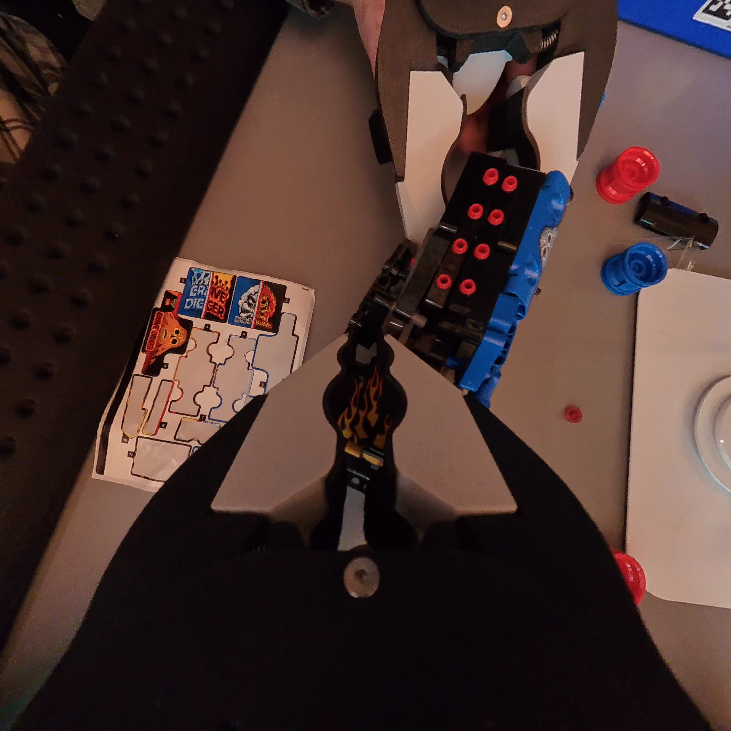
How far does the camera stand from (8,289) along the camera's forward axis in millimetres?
172

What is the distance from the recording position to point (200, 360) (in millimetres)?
196

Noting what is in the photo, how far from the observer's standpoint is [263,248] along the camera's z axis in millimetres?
208

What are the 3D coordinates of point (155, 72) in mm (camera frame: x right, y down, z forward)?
(-133, -186, 194)

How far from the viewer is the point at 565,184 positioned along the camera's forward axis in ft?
0.420

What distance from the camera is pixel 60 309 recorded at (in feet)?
0.569

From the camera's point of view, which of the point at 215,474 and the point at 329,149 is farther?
the point at 329,149

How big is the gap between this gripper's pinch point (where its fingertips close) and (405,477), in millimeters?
92

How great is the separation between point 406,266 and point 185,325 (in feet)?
0.480

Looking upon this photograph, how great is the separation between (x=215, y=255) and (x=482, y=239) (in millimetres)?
170

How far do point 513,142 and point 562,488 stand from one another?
0.168 m

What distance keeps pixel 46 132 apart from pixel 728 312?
0.472 meters

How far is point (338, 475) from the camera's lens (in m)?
0.079

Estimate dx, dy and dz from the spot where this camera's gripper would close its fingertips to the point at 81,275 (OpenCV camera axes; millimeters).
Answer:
(-164, -37, 24)

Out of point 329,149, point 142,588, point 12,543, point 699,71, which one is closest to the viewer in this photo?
point 142,588

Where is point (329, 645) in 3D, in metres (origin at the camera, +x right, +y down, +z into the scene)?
(-0.005, 0.039, 0.042)

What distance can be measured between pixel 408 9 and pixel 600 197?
0.197 meters

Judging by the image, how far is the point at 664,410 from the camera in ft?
0.703

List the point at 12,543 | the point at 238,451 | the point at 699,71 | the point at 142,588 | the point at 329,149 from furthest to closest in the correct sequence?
the point at 699,71 → the point at 329,149 → the point at 12,543 → the point at 238,451 → the point at 142,588

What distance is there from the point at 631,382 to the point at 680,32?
0.959 feet

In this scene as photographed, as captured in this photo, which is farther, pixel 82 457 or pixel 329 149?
pixel 329 149

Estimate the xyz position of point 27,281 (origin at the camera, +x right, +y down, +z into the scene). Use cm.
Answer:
(-19.1, -4.7, 17.3)

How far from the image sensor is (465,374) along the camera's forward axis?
122 millimetres

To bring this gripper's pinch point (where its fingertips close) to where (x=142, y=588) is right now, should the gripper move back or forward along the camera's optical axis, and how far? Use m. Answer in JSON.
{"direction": "back", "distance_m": 0.101}

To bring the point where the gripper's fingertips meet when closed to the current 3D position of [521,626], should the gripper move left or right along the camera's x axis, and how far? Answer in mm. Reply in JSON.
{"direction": "right", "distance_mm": 22}

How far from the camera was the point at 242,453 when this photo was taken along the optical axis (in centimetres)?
7.5

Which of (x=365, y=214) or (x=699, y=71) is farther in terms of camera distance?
(x=699, y=71)
